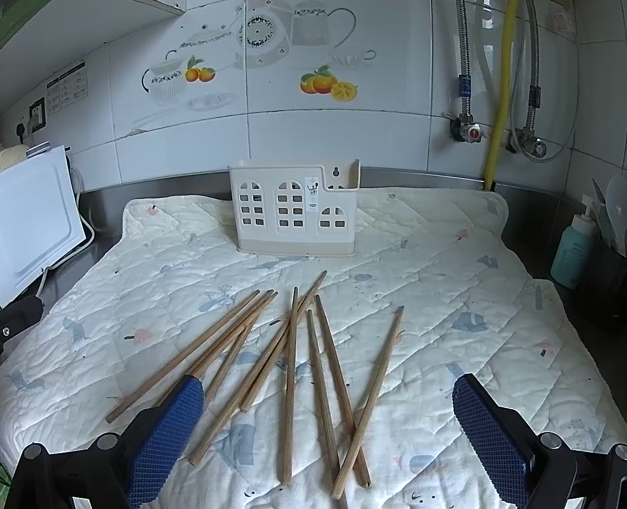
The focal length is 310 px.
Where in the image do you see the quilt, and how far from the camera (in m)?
(451, 300), 0.359 m

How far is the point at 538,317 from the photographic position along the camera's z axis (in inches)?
12.28

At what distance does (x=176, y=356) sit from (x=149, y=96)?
0.53 m

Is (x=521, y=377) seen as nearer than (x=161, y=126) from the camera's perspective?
Yes

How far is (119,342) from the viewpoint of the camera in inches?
11.95

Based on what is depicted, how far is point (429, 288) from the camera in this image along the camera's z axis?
387mm

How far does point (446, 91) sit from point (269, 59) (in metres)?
0.32

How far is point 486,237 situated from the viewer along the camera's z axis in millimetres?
521

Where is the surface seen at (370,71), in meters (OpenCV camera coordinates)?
(0.095, -0.324, 0.465)

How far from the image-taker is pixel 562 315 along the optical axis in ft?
1.02

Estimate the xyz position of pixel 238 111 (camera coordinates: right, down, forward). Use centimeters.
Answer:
(-14.1, -27.2, 52.2)

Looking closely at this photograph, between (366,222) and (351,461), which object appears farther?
(366,222)

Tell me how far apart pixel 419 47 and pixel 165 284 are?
22.49 inches

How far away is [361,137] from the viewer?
0.52 metres

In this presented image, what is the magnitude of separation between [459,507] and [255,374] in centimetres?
20.8

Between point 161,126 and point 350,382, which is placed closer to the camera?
point 350,382

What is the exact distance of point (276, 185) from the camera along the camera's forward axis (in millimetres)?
435

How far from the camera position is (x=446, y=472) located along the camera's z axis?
6.55 inches
